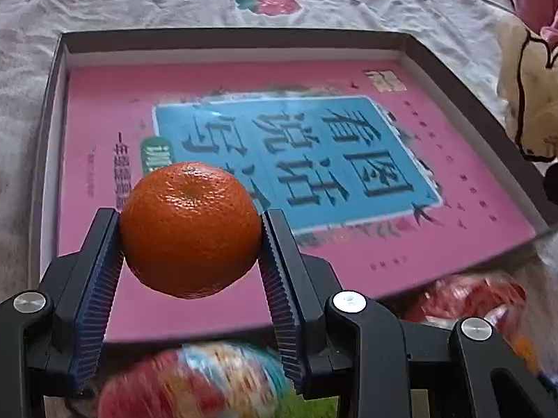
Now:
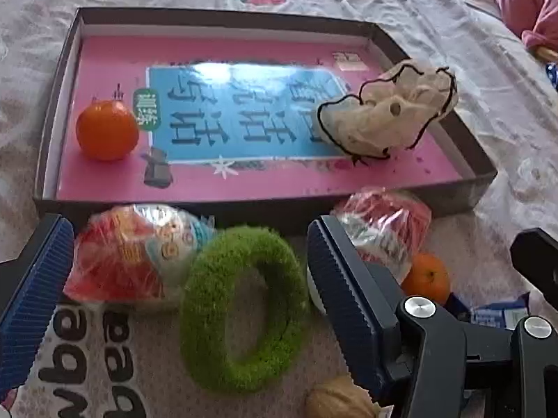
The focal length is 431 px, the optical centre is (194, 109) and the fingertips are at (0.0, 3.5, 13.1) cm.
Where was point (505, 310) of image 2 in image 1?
out of view
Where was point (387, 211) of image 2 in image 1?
[490, 306]
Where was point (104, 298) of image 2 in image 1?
out of view
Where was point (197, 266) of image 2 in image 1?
out of view
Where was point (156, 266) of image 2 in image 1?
out of view
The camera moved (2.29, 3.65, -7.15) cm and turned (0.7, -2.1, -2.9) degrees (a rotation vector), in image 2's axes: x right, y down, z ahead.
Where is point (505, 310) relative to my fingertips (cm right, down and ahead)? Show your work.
Same point in image 1: out of view, so can't triangulate
Estimated depth ≈ 17.7 cm
Right of the camera ≈ 17.7 cm
Down from the camera ≈ 11.4 cm
Offset = (right, down, depth) − fingertips = (17.7, 11.4, 17.7) − (0.0, 3.5, 13.1) = (17.7, 7.9, 4.6) cm
Between the fingers? no
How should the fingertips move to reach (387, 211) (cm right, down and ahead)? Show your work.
Same point in image 1: (490, 306)
Lens distortion: too large to triangulate
Estimated depth ≈ 19.4 cm
Right of the camera ≈ 9.5 cm
Down from the camera ≈ 5.0 cm
Offset = (right, down, depth) − fingertips = (9.5, 5.0, 19.4) − (0.0, 3.5, 13.1) = (9.5, 1.5, 6.3) cm
Between the fingers? no
